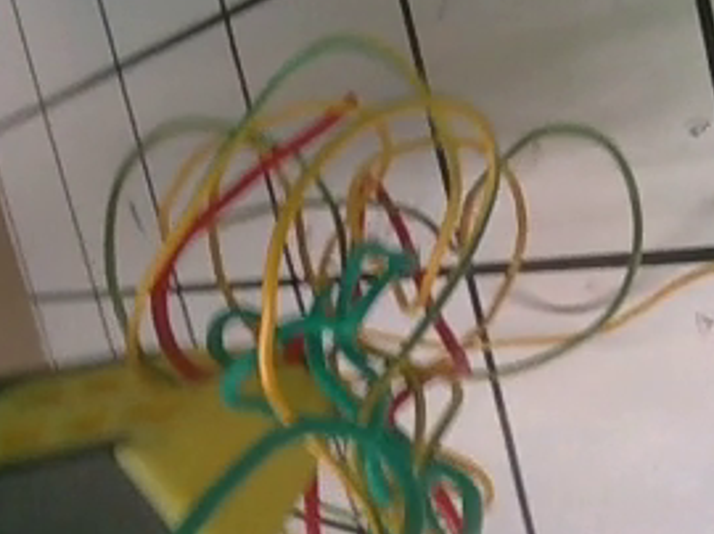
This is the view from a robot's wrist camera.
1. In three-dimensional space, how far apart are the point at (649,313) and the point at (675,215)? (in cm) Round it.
3 centimetres.
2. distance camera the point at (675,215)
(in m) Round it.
0.24 metres.
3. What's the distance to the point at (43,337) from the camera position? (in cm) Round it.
65 centimetres.
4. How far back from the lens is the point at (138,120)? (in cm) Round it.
46 centimetres.
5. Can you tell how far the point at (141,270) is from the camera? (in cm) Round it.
50 centimetres.
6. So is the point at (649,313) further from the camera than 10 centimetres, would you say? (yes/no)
Yes.
